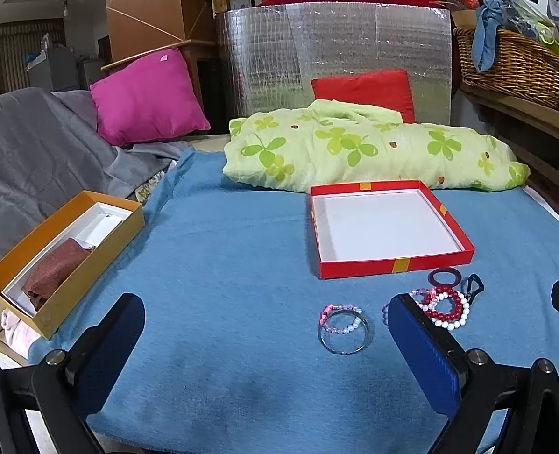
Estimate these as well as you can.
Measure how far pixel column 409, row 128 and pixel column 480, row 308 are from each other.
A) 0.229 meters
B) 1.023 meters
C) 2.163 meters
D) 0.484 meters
D) 0.484 meters
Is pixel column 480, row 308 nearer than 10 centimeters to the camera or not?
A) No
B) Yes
A) No
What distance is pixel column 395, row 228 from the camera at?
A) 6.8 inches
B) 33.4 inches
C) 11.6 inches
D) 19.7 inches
D) 19.7 inches
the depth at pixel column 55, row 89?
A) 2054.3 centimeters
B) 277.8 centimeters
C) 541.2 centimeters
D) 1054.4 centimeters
B) 277.8 centimeters
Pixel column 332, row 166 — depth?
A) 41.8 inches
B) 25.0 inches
B) 25.0 inches
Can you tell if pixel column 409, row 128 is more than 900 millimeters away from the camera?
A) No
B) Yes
A) No
